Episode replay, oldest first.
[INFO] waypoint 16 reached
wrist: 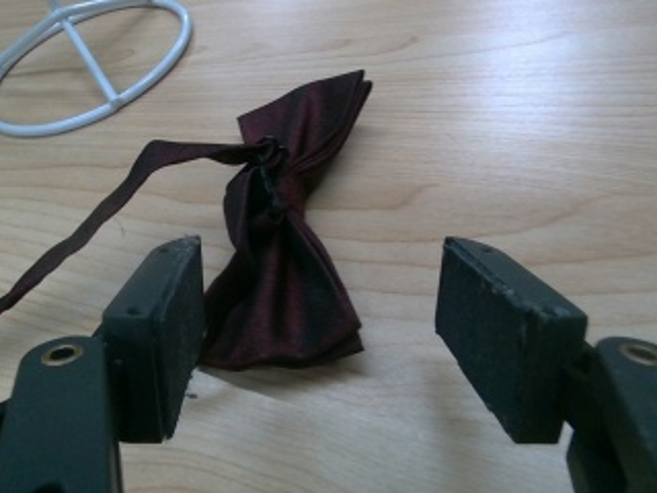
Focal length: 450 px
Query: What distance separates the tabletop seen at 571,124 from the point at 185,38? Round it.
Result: The straight-line distance between the tabletop seen at 571,124 and the point at 185,38 is 8 inches.
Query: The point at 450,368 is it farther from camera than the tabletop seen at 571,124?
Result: No
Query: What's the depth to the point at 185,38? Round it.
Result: The distance from the camera to the point at 185,38 comes out to 10 inches.
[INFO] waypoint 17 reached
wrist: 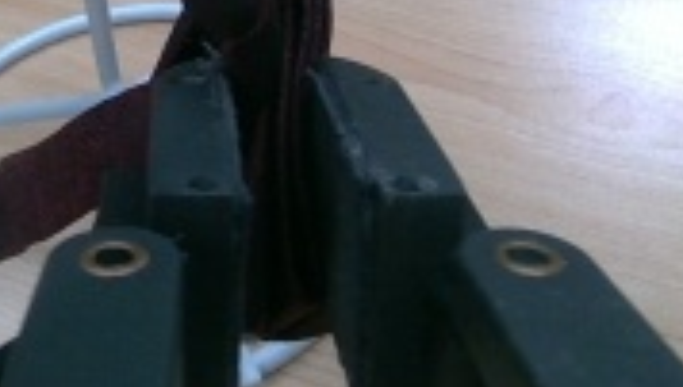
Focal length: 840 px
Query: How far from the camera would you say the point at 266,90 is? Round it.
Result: The point at 266,90 sits 4 inches from the camera.
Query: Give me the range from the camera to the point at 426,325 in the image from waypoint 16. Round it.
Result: The photo places the point at 426,325 in the image from waypoint 16 at a depth of 5 inches.
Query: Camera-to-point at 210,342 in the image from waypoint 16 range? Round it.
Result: The range from the camera to the point at 210,342 in the image from waypoint 16 is 5 inches.
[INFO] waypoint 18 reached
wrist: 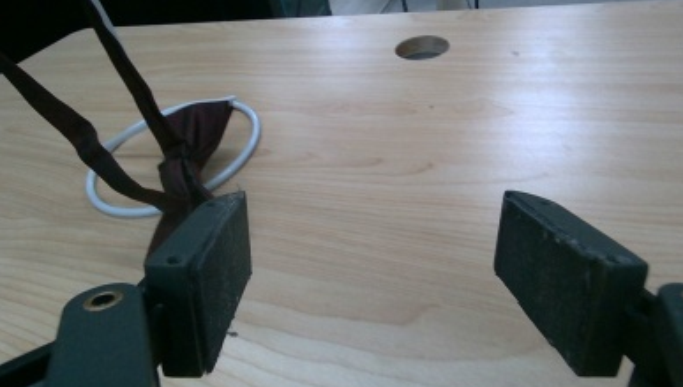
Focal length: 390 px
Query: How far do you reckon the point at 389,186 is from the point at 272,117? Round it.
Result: From the point at 389,186 to the point at 272,117 it is 5 inches.
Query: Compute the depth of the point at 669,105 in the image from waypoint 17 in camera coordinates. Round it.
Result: The estimated depth of the point at 669,105 in the image from waypoint 17 from the camera is 10 inches.
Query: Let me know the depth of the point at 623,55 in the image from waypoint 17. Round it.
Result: The camera sees the point at 623,55 in the image from waypoint 17 at a depth of 10 inches.
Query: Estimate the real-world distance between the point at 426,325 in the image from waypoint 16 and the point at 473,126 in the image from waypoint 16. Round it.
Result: The actual distance between the point at 426,325 in the image from waypoint 16 and the point at 473,126 in the image from waypoint 16 is close to 3 inches.
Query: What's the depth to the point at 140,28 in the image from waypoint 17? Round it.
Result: The point at 140,28 in the image from waypoint 17 has a depth from the camera of 10 inches.
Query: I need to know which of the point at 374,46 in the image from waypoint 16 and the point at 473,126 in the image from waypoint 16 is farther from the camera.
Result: Between the point at 374,46 in the image from waypoint 16 and the point at 473,126 in the image from waypoint 16, the greater distance from the camera belongs to the point at 374,46 in the image from waypoint 16.
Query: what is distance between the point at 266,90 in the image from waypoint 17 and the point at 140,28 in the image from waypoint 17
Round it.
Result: Between the point at 266,90 in the image from waypoint 17 and the point at 140,28 in the image from waypoint 17, the distance is 7 inches.
